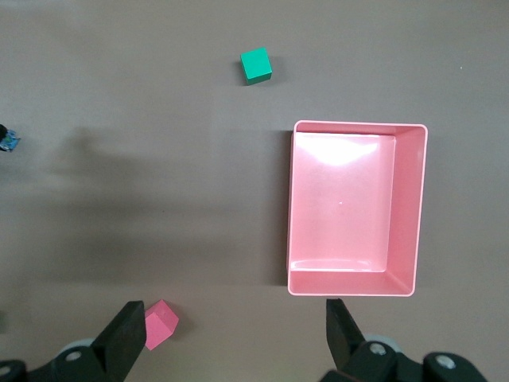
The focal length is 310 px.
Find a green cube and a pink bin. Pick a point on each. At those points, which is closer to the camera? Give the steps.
Green cube: pixel (255, 61), depth ≈ 58.6 cm
Pink bin: pixel (358, 178), depth ≈ 65.5 cm
Comparison: 58.6 < 65.5
Answer: green cube
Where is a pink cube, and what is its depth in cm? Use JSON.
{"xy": [161, 321], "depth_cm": 60.7}
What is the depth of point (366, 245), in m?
0.671
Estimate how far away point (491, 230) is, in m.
0.670
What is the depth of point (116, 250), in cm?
65.9
